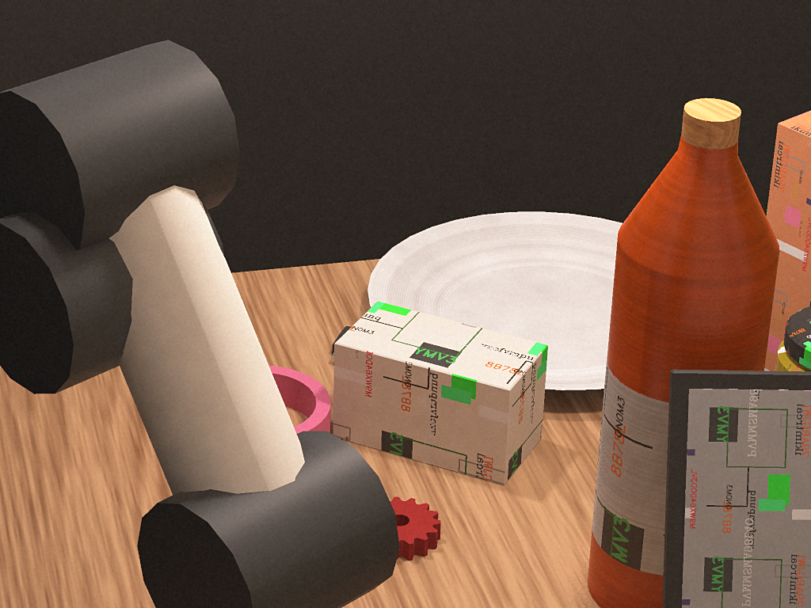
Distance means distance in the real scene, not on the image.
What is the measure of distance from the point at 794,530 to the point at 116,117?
43.4 centimetres

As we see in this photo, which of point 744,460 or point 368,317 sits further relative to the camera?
point 368,317

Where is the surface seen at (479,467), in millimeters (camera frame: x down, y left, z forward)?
(105, -47, 1383)

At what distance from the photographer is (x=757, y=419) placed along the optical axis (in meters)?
1.130

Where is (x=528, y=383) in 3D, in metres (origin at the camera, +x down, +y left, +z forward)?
(0.051, -0.078, 1.377)

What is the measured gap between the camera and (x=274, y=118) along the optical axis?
6.193ft

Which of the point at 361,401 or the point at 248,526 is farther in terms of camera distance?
the point at 361,401

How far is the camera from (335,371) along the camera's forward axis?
4.593 feet

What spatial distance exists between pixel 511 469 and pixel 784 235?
0.233 meters

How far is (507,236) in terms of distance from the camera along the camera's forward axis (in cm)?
165.3

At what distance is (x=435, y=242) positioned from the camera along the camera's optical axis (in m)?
1.633

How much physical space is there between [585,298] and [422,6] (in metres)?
0.395

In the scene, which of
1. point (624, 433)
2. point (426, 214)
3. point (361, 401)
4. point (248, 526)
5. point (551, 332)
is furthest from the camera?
point (426, 214)

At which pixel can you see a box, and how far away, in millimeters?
(439,391), 1370 millimeters

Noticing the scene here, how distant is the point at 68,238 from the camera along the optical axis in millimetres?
942

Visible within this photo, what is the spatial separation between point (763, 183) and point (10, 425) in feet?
2.906

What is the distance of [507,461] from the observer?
137.5 cm

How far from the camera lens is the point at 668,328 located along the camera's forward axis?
3.803ft
